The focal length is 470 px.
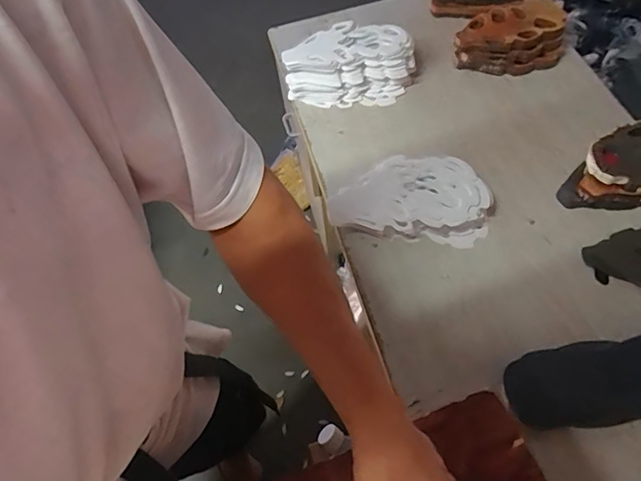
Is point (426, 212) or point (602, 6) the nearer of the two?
point (426, 212)

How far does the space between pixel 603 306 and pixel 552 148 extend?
0.961 ft

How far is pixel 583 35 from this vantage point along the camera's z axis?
163.7cm

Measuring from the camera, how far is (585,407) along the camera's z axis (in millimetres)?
603

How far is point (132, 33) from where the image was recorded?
269 mm

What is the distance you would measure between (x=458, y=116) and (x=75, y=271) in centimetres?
76.3

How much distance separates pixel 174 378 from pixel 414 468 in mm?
226

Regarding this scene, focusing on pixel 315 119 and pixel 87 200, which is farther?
pixel 315 119

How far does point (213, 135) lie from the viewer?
344 mm

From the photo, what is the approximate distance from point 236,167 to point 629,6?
1.88m

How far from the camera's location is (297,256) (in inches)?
14.62

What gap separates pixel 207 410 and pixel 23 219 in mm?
417

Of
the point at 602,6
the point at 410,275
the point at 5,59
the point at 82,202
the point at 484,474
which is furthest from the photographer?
the point at 602,6

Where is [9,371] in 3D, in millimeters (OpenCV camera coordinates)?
(-170, 72, 257)

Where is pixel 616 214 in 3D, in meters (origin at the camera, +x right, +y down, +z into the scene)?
(0.469, -0.042, 0.744)

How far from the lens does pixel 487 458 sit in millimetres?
478

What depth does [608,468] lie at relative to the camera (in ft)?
1.89

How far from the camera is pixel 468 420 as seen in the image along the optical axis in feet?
1.64

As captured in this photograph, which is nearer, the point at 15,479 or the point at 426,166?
the point at 15,479

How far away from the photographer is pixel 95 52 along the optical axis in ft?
0.82

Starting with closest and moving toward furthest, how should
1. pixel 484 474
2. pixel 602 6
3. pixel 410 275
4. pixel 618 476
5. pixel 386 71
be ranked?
1. pixel 484 474
2. pixel 618 476
3. pixel 410 275
4. pixel 386 71
5. pixel 602 6

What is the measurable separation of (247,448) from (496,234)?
0.91 m

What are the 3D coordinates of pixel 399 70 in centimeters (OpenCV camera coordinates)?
(14.9, -32.1, 88.5)
